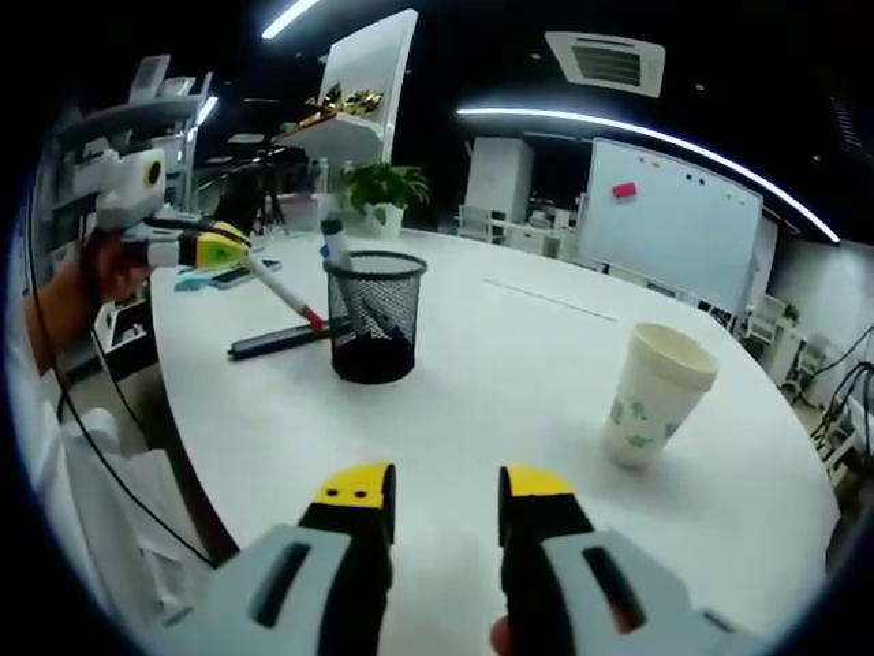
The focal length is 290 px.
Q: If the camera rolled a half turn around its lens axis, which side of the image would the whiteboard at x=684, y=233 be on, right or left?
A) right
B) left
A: B
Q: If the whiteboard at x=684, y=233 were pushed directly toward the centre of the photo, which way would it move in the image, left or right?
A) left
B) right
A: A
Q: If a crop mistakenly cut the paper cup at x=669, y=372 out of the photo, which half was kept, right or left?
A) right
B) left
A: B
